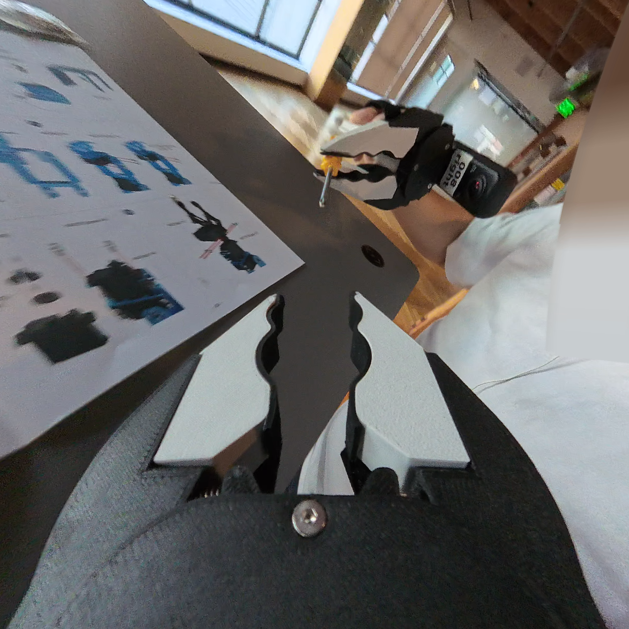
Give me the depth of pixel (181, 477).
~60 mm.
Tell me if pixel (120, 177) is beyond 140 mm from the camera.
Yes.
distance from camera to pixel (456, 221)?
~400 mm.
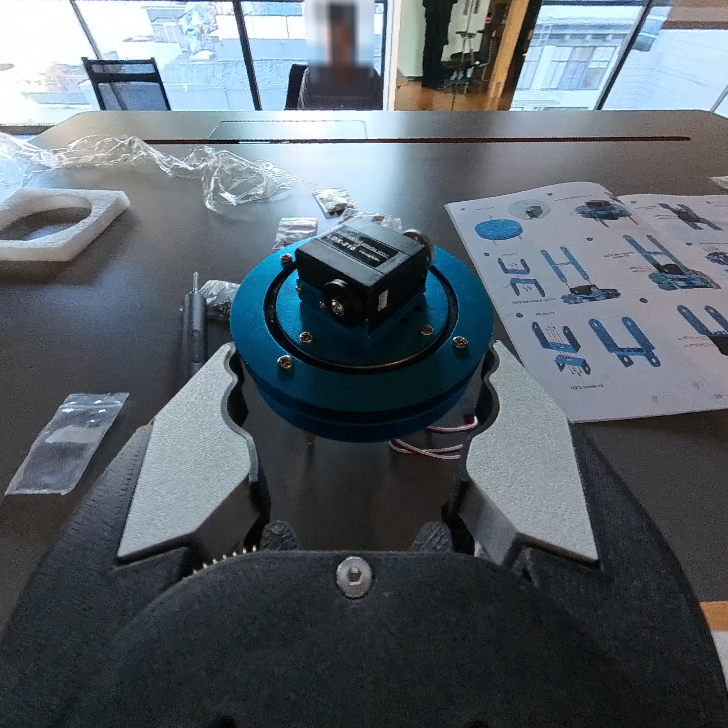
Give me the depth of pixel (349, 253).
~120 mm.
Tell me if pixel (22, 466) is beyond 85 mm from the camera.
Yes.
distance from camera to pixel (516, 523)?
~61 mm.
